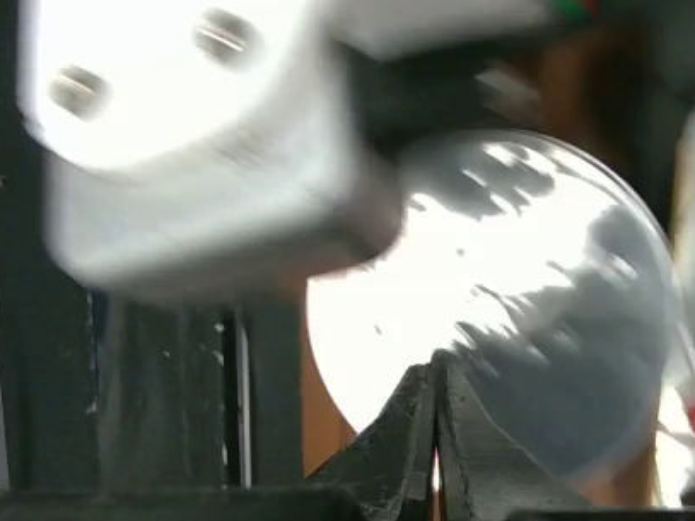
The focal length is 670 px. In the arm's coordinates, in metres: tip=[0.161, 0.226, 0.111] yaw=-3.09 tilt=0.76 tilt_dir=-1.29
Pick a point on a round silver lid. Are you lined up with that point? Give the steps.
Round silver lid: at (528, 262)
Going straight down, the gripper lands at: (494, 311)
Offset right in the picture: about 0.019 m
Offset up in the picture: about 0.026 m
Picture right, in the arm's axes = (cos(yaw), sin(yaw)) = (cos(-3.09), sin(-3.09)) = (-0.999, -0.052)
Picture up, in the arm's axes = (-sin(yaw), cos(yaw)) = (0.052, -0.999)
Move = offset right * picture right + offset up * picture up = 0.019 * (-0.999, -0.052) + 0.026 * (0.052, -0.999) = (-0.018, -0.027) m
New position = tip + move = (0.161, 0.226) + (-0.018, -0.027) = (0.143, 0.199) m
Length of the move = sqrt((-0.018)^2 + (-0.027)^2) = 0.032 m
Lined up (within 0.02 m)? 0.032 >= 0.02, so no
